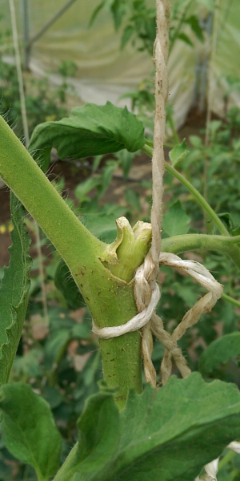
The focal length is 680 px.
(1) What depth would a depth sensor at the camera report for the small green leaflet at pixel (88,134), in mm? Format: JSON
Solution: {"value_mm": 287}
